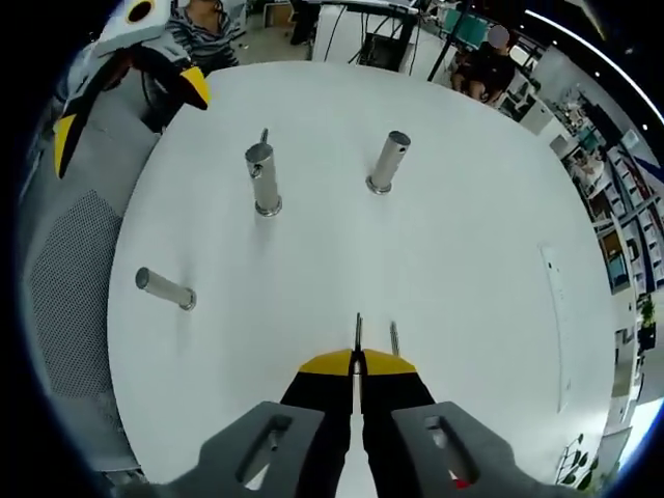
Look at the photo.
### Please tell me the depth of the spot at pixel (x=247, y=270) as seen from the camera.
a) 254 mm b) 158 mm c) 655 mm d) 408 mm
b

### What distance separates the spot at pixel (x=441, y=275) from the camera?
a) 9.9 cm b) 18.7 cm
b

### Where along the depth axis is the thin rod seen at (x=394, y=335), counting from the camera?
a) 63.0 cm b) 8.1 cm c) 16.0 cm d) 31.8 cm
c

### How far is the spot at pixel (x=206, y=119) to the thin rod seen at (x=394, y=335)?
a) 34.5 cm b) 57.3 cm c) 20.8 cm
a

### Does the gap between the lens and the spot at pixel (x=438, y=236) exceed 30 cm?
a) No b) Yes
a

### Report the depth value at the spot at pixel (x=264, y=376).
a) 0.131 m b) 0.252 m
a

